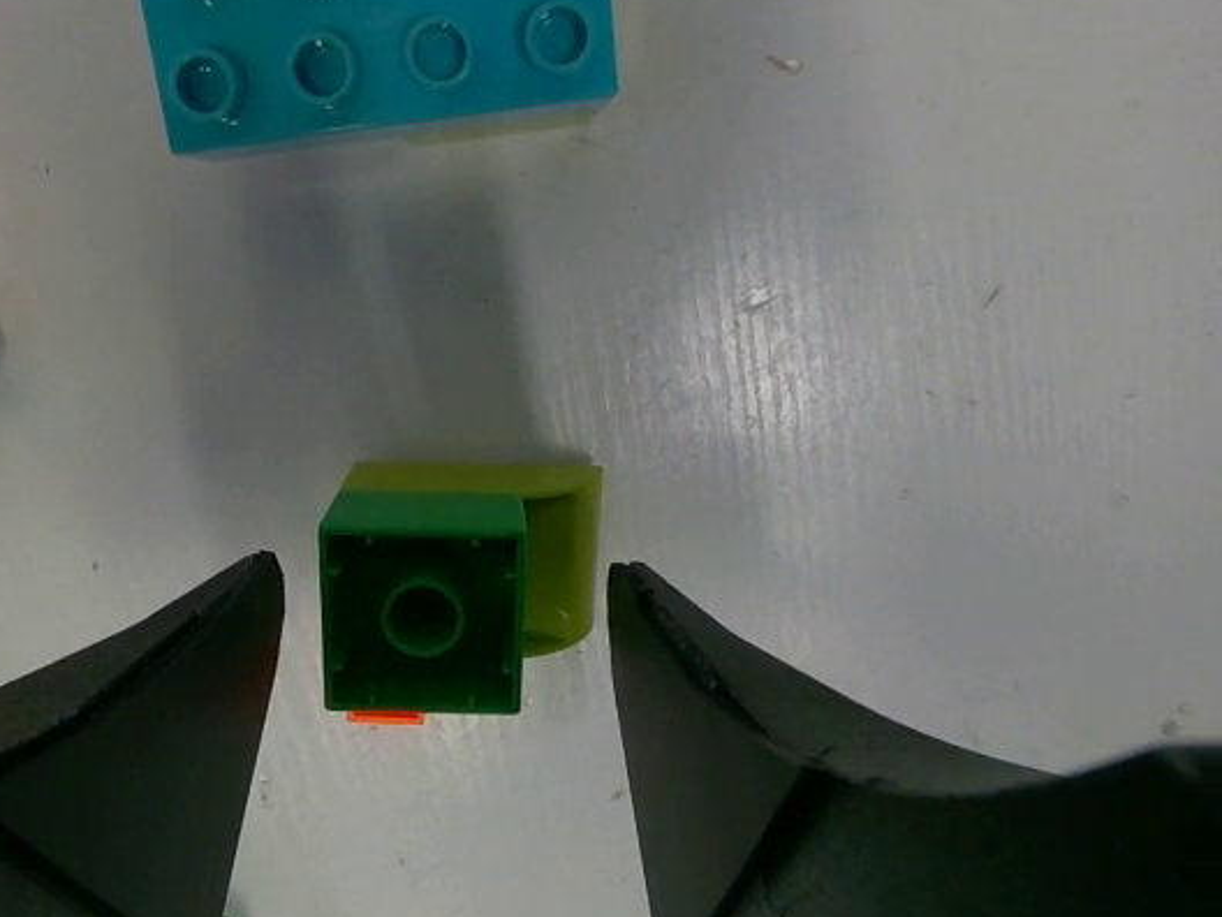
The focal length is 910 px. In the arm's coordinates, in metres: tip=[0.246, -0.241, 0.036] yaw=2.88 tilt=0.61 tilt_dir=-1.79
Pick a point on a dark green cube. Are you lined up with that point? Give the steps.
Dark green cube: at (422, 605)
Where the gripper would land if lowered vertically: (442, 578)
Error right in the image ≈ -0.003 m
Error up in the image ≈ -0.002 m
Image right, in the arm's axes = (cos(yaw), sin(yaw)) = (cos(2.88), sin(2.88)) = (-0.966, 0.259)
Image up, in the arm's axes = (-sin(yaw), cos(yaw)) = (-0.259, -0.966)
Move = error right · image right + error up · image up = -0.003 · (-0.966, 0.259) + (-0.002) · (-0.259, -0.966) = (0.003, 0.001) m
Goal = tip + move = (0.246, -0.241) + (0.003, 0.001) = (0.249, -0.240) m
Length of the move = √(0.003² + 0.001²) = 0.003 m
Lined up (within 0.02 m)? 0.003 < 0.02, so yes
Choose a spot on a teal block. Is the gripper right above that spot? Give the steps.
Teal block: at (371, 15)
Where the gripper would land if lowered vertically: (442, 578)
Error right in the image ≈ -0.009 m
Error up in the image ≈ 0.084 m
Image right, in the arm's axes = (cos(yaw), sin(yaw)) = (cos(2.88), sin(2.88)) = (-0.966, 0.259)
Image up, in the arm's axes = (-sin(yaw), cos(yaw)) = (-0.259, -0.966)
Move = error right · image right + error up · image up = -0.009 · (-0.966, 0.259) + 0.084 · (-0.259, -0.966) = (-0.013, -0.083) m
Goal = tip + move = (0.246, -0.241) + (-0.013, -0.083) = (0.233, -0.324) m
Length of the move = √((-0.013)² + (-0.083)²) = 0.084 m
Lined up (within 0.02 m)? 0.084 ≥ 0.02, so no
